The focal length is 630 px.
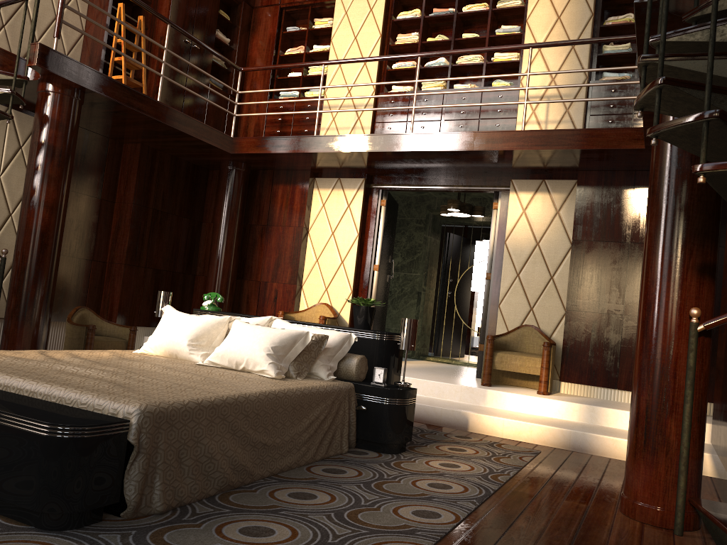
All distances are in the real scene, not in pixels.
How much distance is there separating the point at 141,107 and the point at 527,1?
12.2 ft

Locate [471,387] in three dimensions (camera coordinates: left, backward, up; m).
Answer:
(-0.86, -5.02, -0.91)

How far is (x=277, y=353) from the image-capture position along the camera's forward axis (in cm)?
327

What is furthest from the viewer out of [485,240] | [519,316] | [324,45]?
[485,240]

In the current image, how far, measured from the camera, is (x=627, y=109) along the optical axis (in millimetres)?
5504

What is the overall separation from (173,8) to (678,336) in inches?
222

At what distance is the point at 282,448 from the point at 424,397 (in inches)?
97.6

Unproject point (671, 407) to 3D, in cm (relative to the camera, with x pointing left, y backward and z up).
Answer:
(-132, -270, -58)

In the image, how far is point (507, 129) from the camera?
19.5 ft

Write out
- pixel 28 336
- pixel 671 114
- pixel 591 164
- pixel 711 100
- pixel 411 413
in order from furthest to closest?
pixel 591 164
pixel 28 336
pixel 411 413
pixel 671 114
pixel 711 100

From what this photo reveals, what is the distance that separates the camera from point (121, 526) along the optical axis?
199cm

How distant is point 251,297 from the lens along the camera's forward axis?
6.78 meters

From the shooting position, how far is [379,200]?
6537 mm

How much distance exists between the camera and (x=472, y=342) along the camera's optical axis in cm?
775

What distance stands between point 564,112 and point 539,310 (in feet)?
5.90

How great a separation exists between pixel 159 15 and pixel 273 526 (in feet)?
15.3

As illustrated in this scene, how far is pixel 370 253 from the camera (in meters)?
6.49

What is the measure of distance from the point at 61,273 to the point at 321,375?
3.56m

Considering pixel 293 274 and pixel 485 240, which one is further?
pixel 485 240

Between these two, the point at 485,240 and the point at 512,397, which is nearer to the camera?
the point at 512,397

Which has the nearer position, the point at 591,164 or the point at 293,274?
the point at 591,164

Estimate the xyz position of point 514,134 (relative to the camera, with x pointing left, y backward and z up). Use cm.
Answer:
(-122, -509, 112)

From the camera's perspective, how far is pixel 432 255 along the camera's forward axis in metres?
8.03
